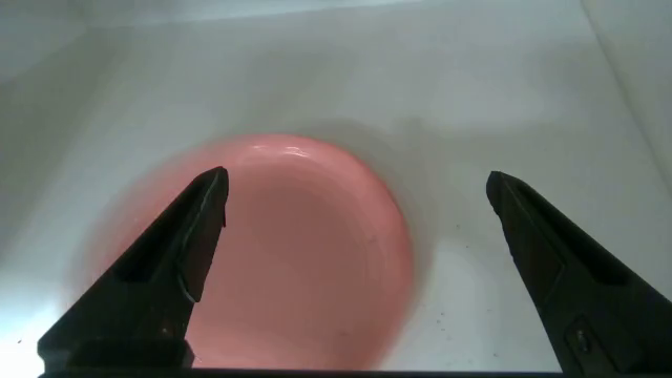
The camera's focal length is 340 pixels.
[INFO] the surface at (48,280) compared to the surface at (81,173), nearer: surface at (48,280)
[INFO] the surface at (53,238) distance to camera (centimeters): 23.8
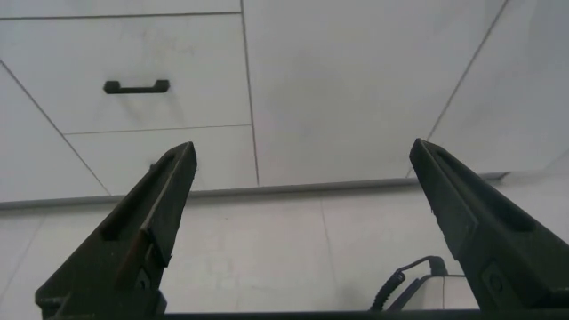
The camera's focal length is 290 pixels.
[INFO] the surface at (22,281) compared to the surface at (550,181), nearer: surface at (22,281)
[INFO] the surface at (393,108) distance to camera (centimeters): 55.3
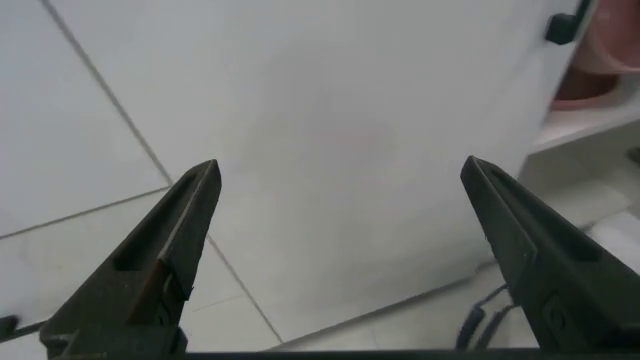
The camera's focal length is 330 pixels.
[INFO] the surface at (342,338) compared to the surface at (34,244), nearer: surface at (34,244)
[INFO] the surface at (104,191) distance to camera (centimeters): 23.6
